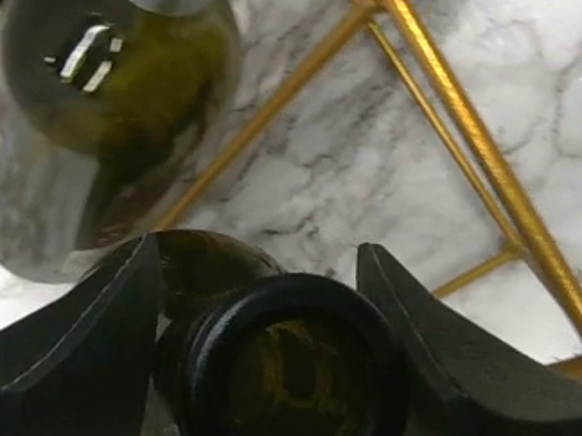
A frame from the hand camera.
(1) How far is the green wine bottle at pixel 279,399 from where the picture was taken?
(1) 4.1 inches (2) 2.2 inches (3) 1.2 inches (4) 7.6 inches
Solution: 1
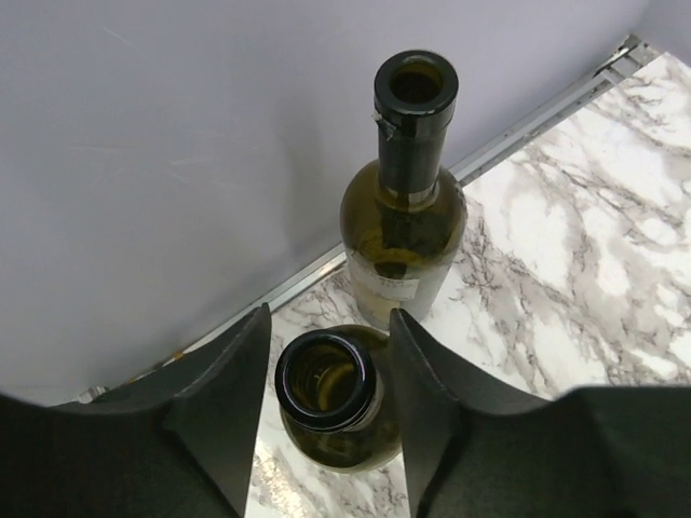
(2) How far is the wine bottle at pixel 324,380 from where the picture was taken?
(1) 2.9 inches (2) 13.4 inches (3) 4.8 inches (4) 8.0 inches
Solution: 3
